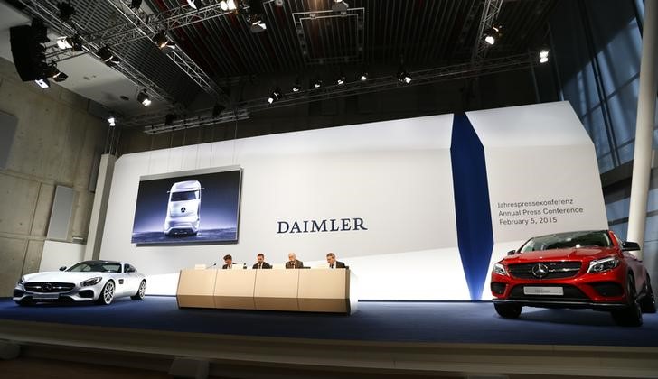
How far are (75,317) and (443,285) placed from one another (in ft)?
21.6

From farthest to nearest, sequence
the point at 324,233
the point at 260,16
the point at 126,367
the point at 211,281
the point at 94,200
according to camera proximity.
the point at 94,200, the point at 324,233, the point at 260,16, the point at 211,281, the point at 126,367

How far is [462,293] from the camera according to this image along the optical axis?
7.23 meters

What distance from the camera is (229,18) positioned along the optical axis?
9156mm

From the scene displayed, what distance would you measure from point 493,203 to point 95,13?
408 inches

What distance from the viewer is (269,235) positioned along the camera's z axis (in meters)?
8.85

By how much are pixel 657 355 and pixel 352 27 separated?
30.9 ft

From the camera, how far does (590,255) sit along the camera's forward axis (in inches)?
142

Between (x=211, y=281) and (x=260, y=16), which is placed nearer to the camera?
(x=211, y=281)

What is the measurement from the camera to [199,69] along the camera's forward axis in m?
9.71

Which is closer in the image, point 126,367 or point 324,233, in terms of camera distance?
point 126,367

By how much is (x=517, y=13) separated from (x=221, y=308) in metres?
10.6

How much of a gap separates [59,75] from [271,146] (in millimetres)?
5642

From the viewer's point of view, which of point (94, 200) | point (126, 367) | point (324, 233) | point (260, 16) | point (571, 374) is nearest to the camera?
point (571, 374)

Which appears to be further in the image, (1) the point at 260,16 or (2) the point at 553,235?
(1) the point at 260,16

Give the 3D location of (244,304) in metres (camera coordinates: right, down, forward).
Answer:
(-1.41, 1.93, 5.55)

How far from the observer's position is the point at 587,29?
28.5 feet

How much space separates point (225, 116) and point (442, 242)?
7.95 m

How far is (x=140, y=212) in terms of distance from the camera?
10.5 meters

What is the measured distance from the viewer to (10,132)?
9.43 metres

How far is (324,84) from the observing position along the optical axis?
11.4 m

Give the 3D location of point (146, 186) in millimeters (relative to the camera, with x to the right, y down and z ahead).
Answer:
(-5880, -102, 10719)

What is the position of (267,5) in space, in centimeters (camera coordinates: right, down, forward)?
(-163, -485, 875)
